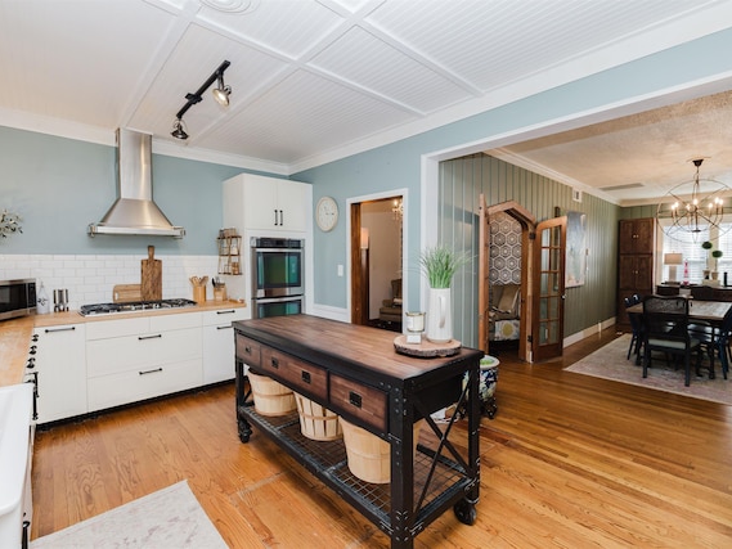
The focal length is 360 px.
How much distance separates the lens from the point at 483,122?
113 inches

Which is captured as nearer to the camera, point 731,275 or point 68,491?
point 68,491

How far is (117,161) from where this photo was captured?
12.4 ft

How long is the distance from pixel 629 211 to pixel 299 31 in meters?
8.50

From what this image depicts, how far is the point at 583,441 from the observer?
2802 mm

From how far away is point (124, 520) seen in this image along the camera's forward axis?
6.85 feet

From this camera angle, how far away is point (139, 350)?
351 centimetres

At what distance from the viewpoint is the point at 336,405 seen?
190 cm

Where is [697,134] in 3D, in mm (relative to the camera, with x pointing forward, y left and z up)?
(3700, -3538, 1494)

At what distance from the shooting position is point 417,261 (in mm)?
3405

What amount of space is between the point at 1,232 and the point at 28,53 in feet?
5.82

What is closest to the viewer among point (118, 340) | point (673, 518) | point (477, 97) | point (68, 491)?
point (673, 518)

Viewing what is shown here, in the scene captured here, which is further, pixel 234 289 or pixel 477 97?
pixel 234 289

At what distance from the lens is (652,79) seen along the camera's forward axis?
6.64 feet

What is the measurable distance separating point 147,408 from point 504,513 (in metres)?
3.27

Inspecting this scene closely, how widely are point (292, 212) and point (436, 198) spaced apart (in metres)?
1.94

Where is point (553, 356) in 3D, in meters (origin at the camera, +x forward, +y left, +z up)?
(5.12, -2.72, -1.19)

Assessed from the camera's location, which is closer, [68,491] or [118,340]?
[68,491]

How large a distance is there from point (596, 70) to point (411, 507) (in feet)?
8.93

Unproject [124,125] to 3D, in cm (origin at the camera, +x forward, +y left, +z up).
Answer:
(361, 231, 143)

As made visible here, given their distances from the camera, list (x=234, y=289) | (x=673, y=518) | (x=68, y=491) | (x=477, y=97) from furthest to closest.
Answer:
(x=234, y=289)
(x=477, y=97)
(x=68, y=491)
(x=673, y=518)

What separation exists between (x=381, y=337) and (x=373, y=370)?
25.4 inches

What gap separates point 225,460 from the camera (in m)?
2.66
